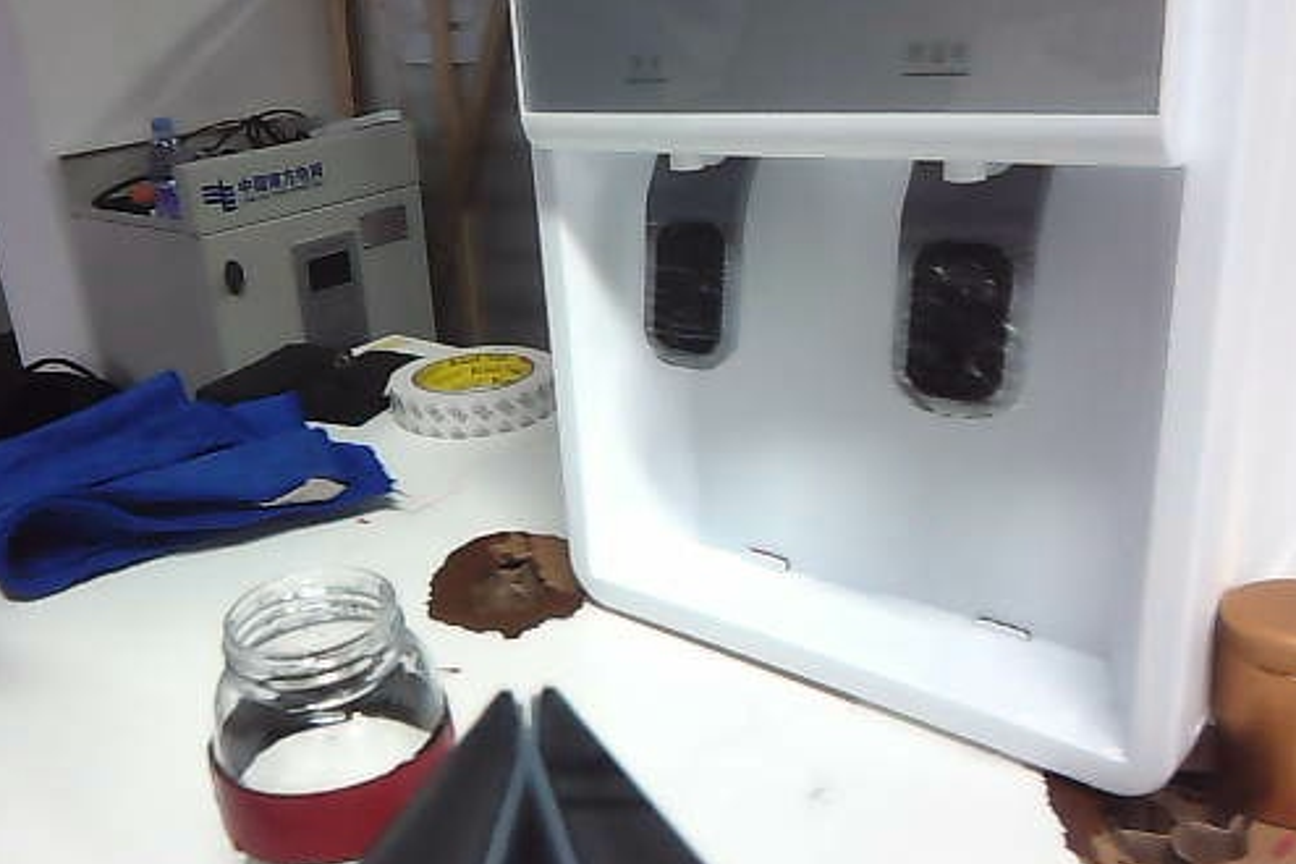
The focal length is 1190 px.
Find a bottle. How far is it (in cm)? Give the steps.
Pixel: (336, 726)
Endpoints: (212, 776), (450, 726)
Size in pixels = √((450 − 212)² + (776 − 726)²) = 243 px
Real size ≈ 5.9 cm
Depth = focal length × real size ÷ size in pixels = 1190 × 5.9 ÷ 243 = 28.9 cm
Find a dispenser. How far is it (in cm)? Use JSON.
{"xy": [912, 278], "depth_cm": 36.4}
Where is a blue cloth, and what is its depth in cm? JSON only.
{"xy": [137, 477], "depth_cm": 62.3}
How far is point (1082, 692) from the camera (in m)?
0.396
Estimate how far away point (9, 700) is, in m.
0.506
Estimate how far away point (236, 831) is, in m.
0.291
